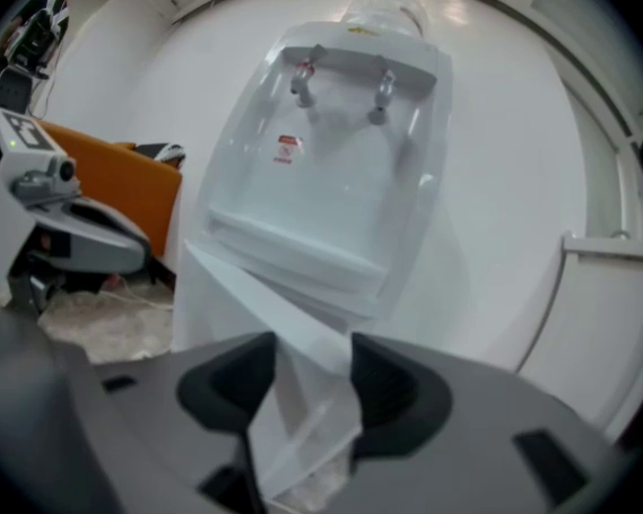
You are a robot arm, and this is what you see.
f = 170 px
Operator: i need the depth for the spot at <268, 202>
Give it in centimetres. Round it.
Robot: 22 cm
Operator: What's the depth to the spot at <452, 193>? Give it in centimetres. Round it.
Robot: 40 cm
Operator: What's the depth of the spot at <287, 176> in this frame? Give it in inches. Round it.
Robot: 8 in
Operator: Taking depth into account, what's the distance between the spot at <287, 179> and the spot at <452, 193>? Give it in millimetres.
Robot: 462 mm
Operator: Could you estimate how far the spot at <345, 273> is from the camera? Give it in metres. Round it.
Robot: 0.17 m
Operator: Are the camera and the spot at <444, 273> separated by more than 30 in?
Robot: No
